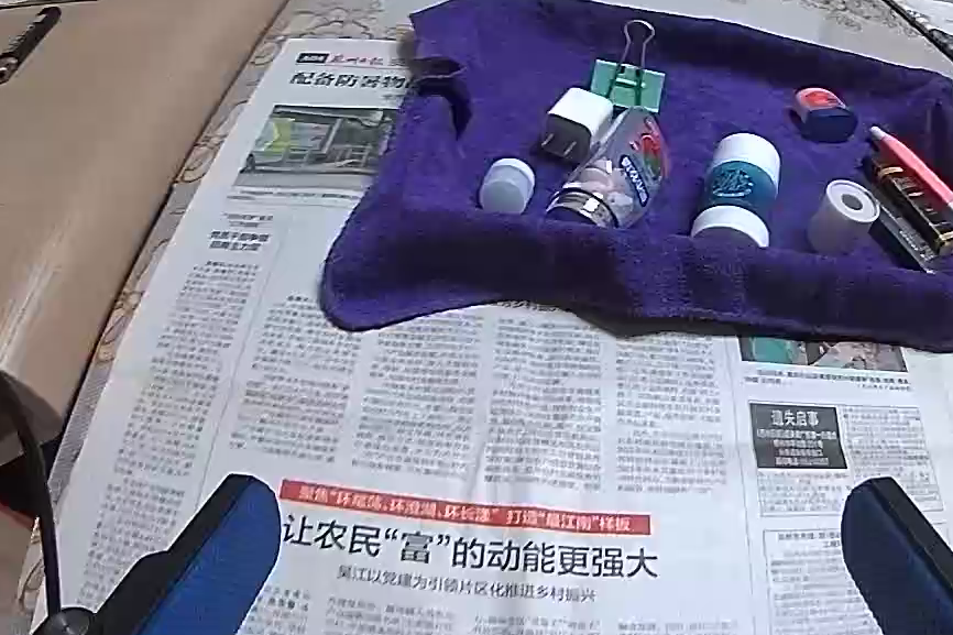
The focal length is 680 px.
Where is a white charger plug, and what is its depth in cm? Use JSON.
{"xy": [573, 126], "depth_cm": 33.1}
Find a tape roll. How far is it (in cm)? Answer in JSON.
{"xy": [843, 216], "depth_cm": 30.6}
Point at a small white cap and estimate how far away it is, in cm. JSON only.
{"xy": [507, 186], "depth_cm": 29.9}
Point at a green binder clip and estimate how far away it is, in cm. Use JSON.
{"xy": [628, 81], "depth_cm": 37.7}
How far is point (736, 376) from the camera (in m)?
0.278
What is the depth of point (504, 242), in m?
0.273
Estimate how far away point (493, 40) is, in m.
0.390
